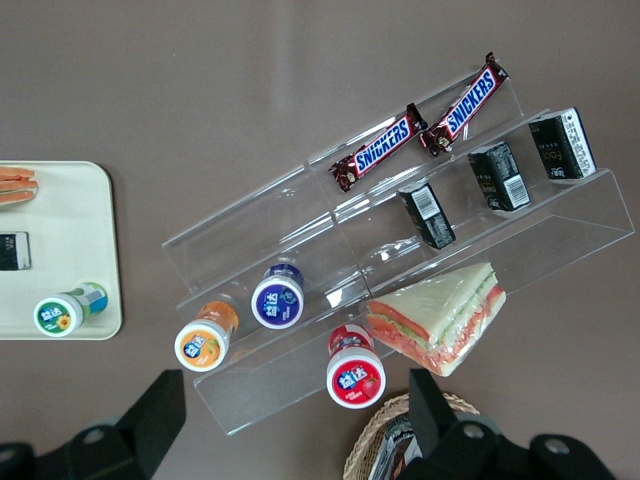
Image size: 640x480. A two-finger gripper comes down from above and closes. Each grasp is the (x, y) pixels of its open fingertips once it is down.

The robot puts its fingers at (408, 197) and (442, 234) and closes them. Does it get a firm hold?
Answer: No

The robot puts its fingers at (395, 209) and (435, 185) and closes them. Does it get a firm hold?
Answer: Yes

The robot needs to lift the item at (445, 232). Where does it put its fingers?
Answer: [[406, 226], [445, 206]]

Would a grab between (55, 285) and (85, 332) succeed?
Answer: Yes

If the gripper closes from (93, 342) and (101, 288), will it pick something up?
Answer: No

